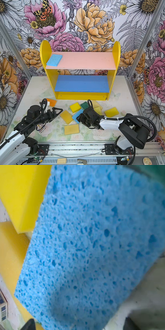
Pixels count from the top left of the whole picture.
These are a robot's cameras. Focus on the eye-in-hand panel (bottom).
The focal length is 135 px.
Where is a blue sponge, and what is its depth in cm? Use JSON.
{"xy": [88, 246], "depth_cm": 7.7}
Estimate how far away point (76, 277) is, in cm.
8.5
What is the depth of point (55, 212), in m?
0.085
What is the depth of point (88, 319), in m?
0.086
